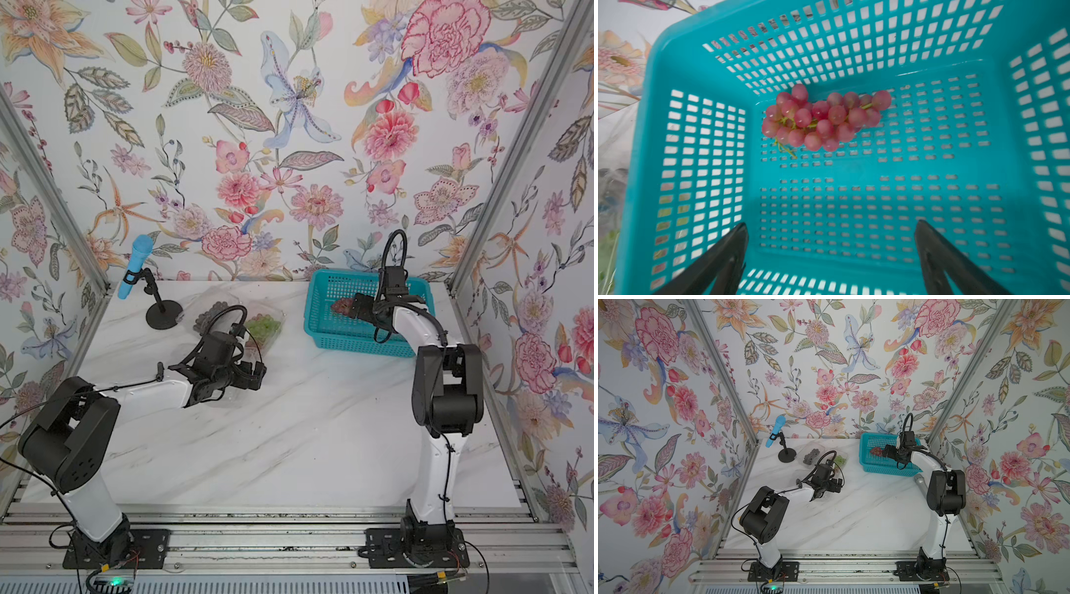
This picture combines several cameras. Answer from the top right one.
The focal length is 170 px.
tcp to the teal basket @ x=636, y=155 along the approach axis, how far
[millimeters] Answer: 56
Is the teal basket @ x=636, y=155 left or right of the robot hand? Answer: left
